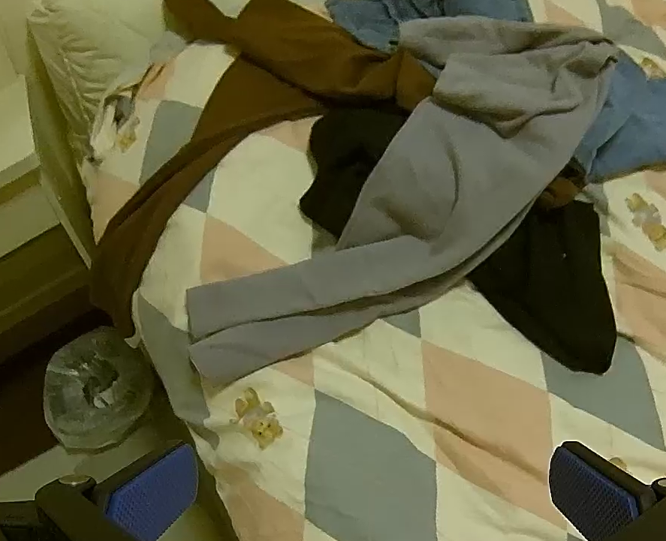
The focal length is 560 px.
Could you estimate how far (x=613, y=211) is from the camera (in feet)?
2.00

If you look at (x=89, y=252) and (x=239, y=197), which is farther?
(x=89, y=252)

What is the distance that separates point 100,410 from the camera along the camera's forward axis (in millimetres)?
1032

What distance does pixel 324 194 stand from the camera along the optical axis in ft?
1.92

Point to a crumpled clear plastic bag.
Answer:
[94, 390]

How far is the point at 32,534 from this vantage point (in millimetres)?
79

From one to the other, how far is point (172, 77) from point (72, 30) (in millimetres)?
240

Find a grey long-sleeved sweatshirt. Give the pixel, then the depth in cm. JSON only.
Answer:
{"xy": [450, 172], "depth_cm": 54.9}

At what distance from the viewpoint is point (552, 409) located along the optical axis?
48.1 centimetres

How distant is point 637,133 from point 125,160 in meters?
0.67

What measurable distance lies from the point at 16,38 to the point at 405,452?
0.97m

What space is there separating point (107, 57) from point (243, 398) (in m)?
0.63

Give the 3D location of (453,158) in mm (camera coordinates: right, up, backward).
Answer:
(120, 114, -551)

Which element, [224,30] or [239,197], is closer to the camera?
[239,197]

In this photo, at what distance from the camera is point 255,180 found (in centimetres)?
63.0

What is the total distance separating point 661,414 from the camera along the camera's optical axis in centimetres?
46.5

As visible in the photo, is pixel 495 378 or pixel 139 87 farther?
pixel 139 87

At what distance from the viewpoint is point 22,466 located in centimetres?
106.4

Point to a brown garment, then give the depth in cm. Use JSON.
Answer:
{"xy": [255, 75], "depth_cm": 69.7}

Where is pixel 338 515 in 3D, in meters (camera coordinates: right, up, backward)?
(0.002, -0.207, -0.446)
